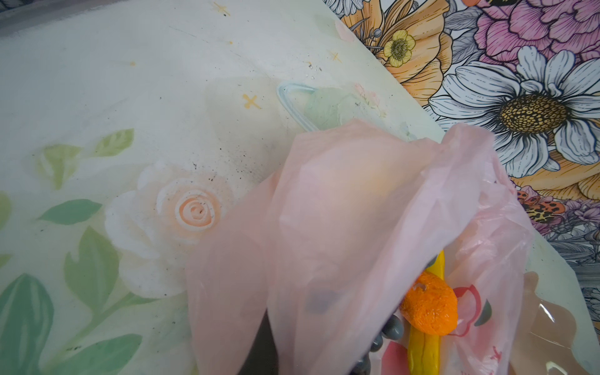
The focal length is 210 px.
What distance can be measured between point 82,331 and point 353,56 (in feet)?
1.603

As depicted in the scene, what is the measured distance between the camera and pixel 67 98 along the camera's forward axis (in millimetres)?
160

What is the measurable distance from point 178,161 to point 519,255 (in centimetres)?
36.2

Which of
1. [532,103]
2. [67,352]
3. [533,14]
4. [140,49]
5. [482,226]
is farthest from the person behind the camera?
[532,103]

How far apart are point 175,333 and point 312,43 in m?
0.398

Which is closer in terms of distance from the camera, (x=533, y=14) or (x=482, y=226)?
(x=482, y=226)

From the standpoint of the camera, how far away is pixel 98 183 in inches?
5.95

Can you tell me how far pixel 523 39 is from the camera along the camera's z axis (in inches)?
14.07

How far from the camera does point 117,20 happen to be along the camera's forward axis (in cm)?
20.1

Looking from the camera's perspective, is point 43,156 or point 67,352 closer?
point 67,352

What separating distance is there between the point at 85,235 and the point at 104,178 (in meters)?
0.039

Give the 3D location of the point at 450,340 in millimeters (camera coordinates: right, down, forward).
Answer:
(152, 144, 202)

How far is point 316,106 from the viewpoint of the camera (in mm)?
302

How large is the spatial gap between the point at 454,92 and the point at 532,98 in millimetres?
127

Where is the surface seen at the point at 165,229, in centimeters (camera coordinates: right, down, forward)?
(-9.7, 3.5, 16.1)

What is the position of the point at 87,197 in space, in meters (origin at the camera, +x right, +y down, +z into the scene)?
(-0.142, 0.011, 0.146)

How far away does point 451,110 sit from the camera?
0.476 metres

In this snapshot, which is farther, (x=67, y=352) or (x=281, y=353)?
(x=67, y=352)

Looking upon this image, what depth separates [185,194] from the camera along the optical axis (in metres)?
0.176

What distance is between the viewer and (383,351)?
0.214 m

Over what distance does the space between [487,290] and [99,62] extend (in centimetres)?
42.6

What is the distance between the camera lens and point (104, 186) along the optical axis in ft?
0.499

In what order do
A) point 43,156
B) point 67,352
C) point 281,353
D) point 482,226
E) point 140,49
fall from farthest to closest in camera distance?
point 482,226, point 140,49, point 43,156, point 67,352, point 281,353
